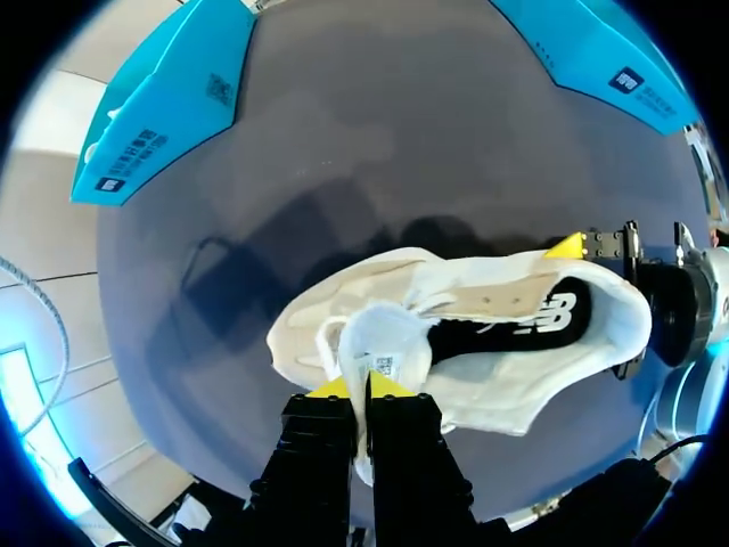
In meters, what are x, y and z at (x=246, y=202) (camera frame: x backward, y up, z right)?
(-0.226, 0.081, -0.123)

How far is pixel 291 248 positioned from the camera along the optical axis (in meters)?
0.221

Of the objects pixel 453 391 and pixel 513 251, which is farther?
pixel 513 251

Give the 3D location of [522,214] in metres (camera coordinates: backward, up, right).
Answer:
(-0.179, 0.058, 0.145)

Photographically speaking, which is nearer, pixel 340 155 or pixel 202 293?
pixel 340 155

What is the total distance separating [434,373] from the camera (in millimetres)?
167

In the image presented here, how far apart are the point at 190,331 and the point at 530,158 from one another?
44.6 cm

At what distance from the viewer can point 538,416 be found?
0.617 ft

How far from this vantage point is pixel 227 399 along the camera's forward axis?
0.260 metres

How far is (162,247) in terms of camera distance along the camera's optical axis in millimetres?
261

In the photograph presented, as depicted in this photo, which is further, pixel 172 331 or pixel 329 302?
pixel 172 331

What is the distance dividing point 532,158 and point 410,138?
124 mm

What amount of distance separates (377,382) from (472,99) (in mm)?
260

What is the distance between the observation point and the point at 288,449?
62mm

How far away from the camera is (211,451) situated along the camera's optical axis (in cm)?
29.1

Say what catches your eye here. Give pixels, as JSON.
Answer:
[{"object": "shoe tongue", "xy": [381, 347]}]

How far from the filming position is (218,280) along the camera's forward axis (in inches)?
9.53

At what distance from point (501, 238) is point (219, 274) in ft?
0.961
